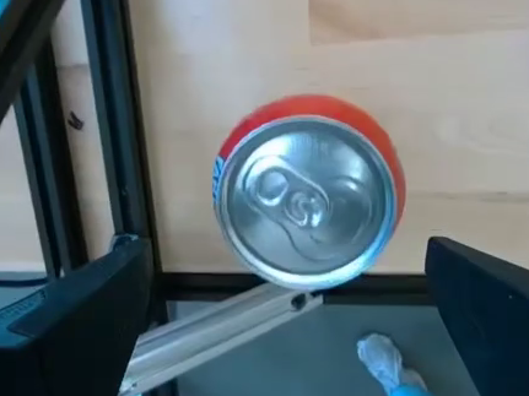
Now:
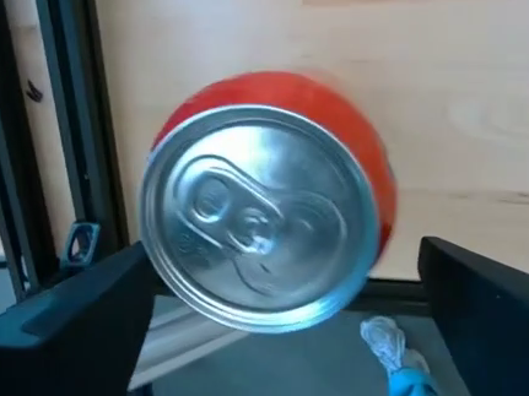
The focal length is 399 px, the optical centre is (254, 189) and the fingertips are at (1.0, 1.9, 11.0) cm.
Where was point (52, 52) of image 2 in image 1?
[98, 85]
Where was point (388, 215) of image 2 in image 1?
[400, 198]
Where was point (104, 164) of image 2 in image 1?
[141, 181]
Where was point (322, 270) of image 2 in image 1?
[354, 239]
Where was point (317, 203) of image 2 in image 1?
[351, 187]
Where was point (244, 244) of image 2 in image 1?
[298, 220]
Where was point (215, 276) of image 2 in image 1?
[273, 248]
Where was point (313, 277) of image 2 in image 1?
[348, 245]
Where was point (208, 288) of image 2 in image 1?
[266, 258]
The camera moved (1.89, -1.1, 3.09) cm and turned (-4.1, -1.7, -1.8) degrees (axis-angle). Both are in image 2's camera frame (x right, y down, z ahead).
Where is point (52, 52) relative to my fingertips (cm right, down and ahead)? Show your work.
Same point in image 1: (98, 85)
Lens distortion: small
Without the rotation = (98, 85) rotated by (4.1, 1.7, 1.8) degrees = (112, 50)
Parallax in x = 112 - 52 = 60 px
Pixels from centre = 112 - 254 = -142 px
Depth = (focal length * move right - pixels from centre * move ahead) / parallax = (399 * 1.89 - (-142) * 3.09) / 60 = (754.11 - (-438.78)) / 60 = 1192.89 / 60 = 19.9 cm
Right of the camera: about -10.3 cm
Down from the camera: about -6.9 cm
From the fingertips = (right, down, depth) - fingertips = (-10.3, -6.9, 19.9) - (1.0, 1.9, 11.0) = (-11.3, -8.8, 8.9) cm
Would closing now pinch that exact spot? no
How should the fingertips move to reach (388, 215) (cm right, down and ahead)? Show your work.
Same point in image 1: (400, 198)
Lens distortion: small
Without the rotation = (400, 198) rotated by (4.1, 1.7, 1.8) degrees = (414, 174)
Parallax in y = 174 - 215 = -41 px
Pixels from centre = 174 - 189 = -15 px
Depth = (focal length * move down - pixels from centre * move ahead) / parallax = (399 * (-1.1) - (-15) * 3.09) / (-41) = (-438.9 - (-46.35)) / (-41) = -392.55 / (-41) = 9.6 cm
Right of the camera = (x - centre x) * depth / focal length = (388 - 254) * 9.6 / 399 = 3.2 cm
Down from the camera = (y - centre y) * depth / focal length = (215 - 189) * 9.6 / 399 = 0.6 cm
From the fingertips = (right, down, depth) - fingertips = (3.2, 0.6, 9.6) - (1.0, 1.9, 11.0) = (2.2, -1.3, -1.4) cm
Would closing now pinch that exact spot? maybe
